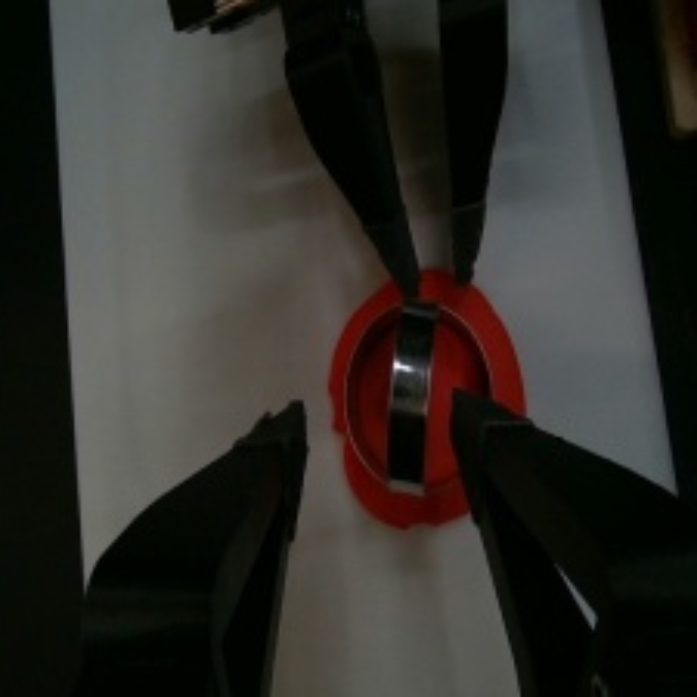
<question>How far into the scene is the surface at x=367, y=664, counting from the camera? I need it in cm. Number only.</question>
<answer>21.1</answer>
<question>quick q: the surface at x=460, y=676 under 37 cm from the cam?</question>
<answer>yes</answer>
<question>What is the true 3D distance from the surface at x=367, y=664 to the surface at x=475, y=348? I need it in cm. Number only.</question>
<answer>11.4</answer>
